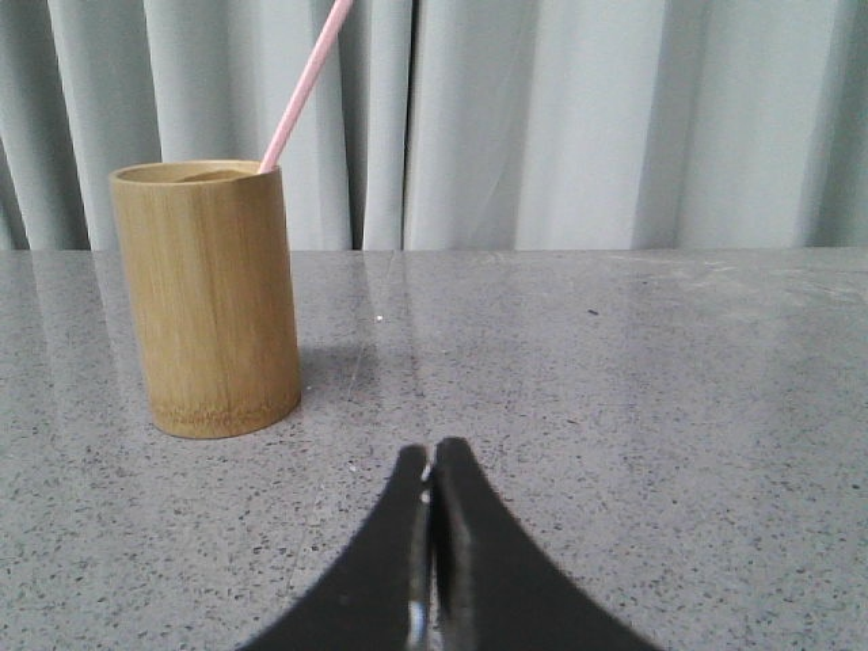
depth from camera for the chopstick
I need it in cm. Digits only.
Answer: 32.7
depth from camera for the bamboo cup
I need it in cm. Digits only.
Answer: 31.3
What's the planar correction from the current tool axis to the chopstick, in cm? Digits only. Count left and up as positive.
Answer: [+6.5, +5.9]
